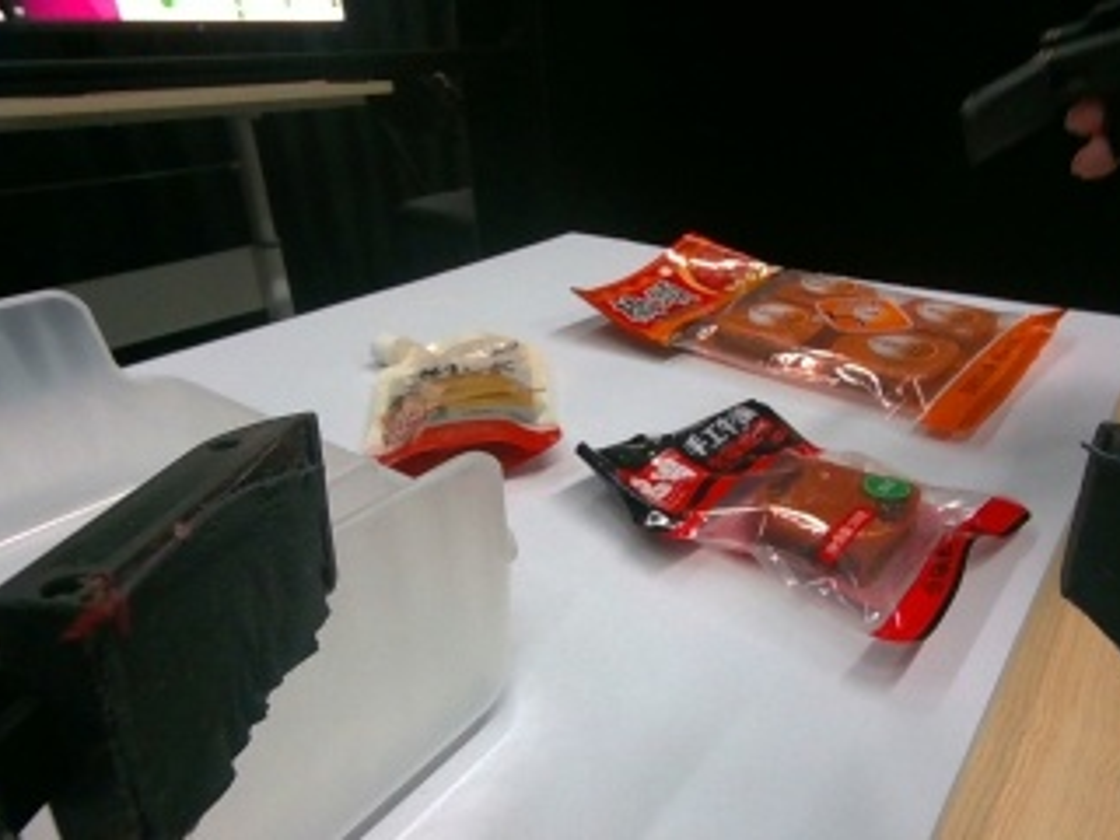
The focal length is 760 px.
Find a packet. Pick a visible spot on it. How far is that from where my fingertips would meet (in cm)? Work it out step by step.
Where the fingertips would meet: pixel (691, 471), depth ≈ 11.4 cm
Packet: pixel (855, 533), depth ≈ 26.3 cm
Forward = object depth - fingertip depth = 26.3 - 11.4 = 14.9 cm
Right of the fingertips ≈ 7.0 cm
Down from the fingertips ≈ 3.1 cm
Distance = sqrt(forward^2 + right^2 + down^2) = sqrt(14.9^2 + 7.0^2 + 3.1^2) = 16.8 cm
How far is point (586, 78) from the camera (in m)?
1.457
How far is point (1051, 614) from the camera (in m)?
0.282
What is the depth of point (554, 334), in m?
0.510
